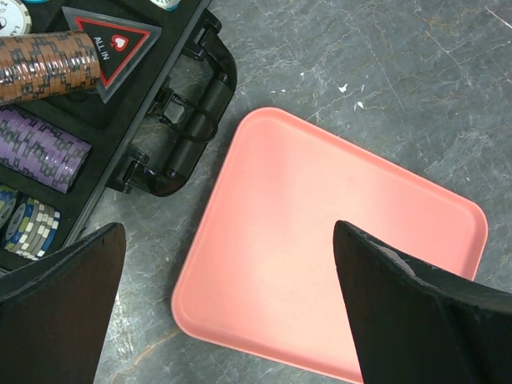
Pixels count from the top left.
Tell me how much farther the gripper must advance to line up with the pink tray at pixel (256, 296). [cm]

5.5cm

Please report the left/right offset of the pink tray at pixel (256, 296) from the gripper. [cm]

right 2.6cm

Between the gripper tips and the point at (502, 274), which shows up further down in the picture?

the point at (502, 274)

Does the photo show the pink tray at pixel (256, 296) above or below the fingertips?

below

